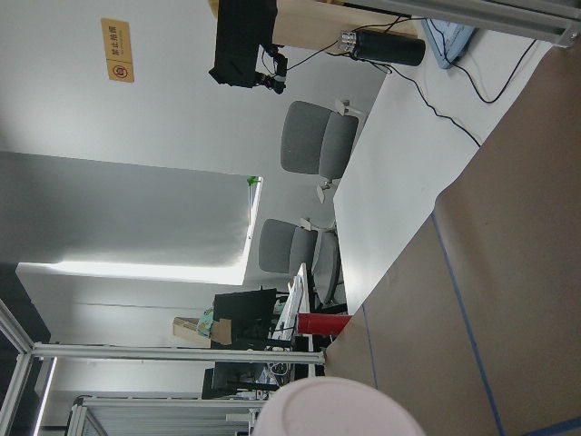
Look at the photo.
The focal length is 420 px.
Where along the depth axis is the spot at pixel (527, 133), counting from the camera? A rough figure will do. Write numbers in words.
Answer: fifty-seven centimetres
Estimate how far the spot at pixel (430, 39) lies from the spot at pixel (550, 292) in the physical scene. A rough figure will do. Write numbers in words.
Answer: seventy-three centimetres
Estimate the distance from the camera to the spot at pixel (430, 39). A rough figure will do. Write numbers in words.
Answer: one hundred two centimetres
